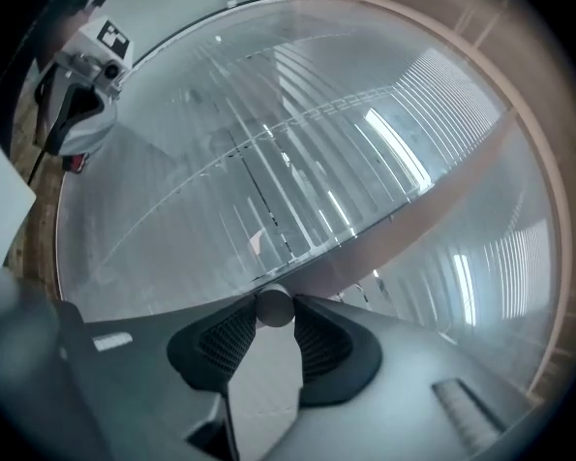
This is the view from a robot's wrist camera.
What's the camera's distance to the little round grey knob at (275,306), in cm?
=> About 10.0 centimeters from the camera.
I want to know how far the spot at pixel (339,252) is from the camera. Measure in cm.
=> Estimated at 12.1 centimeters.
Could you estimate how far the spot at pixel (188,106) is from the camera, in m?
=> Looks like 0.220 meters.
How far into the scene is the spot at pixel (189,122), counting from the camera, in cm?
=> The spot at pixel (189,122) sits about 21.0 centimeters away.
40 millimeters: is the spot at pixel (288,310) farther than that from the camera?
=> yes
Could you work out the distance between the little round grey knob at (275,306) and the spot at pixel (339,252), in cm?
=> 6.8 centimeters or so.
